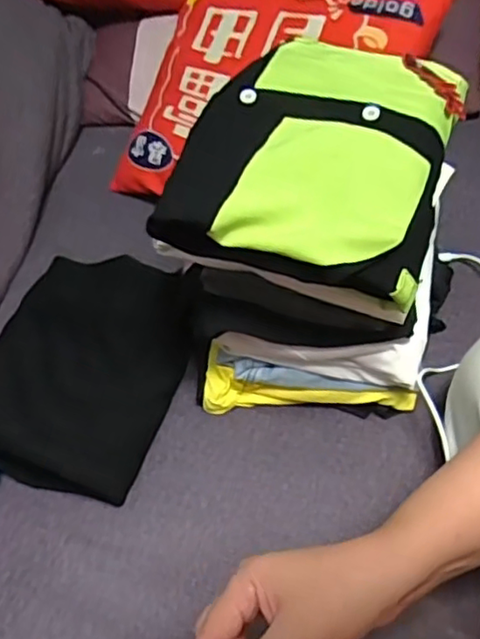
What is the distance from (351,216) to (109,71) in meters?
0.65

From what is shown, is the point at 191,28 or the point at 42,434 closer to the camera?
the point at 42,434

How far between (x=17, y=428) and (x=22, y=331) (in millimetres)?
128

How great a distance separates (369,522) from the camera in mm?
526

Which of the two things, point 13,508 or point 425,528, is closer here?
point 425,528

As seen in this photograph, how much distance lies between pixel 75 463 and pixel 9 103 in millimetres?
541

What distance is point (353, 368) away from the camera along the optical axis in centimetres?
59.3

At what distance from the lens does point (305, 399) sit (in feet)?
2.06

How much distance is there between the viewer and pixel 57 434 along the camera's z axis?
1.975ft

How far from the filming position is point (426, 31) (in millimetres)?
791

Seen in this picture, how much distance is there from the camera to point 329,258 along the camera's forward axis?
1.545 ft

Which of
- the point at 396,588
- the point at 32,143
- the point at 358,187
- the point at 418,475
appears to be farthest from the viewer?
the point at 32,143

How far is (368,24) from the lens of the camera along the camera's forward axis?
771mm

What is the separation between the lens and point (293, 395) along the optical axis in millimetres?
628

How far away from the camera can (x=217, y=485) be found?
580mm

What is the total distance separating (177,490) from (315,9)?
0.59 meters

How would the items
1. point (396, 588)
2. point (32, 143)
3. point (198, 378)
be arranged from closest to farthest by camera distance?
point (396, 588), point (198, 378), point (32, 143)

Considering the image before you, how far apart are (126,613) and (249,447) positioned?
193 mm

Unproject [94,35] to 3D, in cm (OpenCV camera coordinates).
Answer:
(-21.0, -40.5, 101.8)

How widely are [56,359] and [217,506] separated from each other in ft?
0.79

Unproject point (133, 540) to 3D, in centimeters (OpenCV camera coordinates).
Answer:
(-10.1, 21.1, 55.5)

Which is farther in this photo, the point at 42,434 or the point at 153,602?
the point at 42,434

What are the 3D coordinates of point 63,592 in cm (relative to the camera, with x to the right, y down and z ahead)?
(-16.0, 24.9, 52.9)
